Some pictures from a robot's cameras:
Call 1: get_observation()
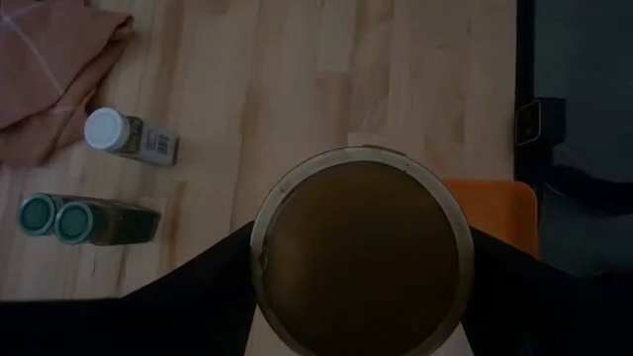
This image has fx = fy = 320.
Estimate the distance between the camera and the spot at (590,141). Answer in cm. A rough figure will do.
about 37 centimetres
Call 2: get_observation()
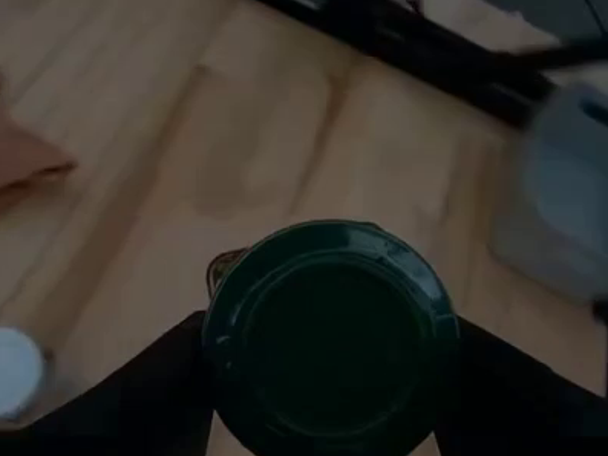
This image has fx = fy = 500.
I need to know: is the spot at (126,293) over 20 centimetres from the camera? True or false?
true
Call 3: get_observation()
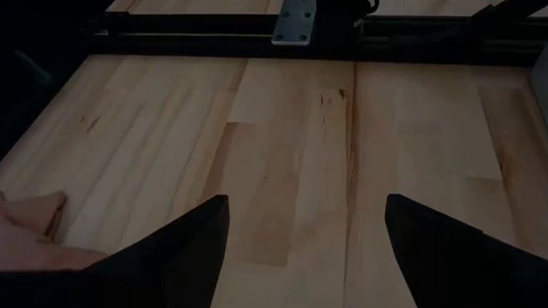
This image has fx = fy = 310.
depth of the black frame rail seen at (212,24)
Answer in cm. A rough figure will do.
about 46 centimetres
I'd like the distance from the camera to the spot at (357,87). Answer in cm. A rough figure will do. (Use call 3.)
about 37 centimetres
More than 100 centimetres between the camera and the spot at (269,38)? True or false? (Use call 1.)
false
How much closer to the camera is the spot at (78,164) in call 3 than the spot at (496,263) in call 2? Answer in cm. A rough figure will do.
15 centimetres
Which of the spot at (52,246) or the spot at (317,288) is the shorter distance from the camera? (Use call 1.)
the spot at (317,288)
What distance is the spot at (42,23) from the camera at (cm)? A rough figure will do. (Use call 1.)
about 47 centimetres
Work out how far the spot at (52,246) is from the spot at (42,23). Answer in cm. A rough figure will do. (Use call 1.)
about 33 centimetres
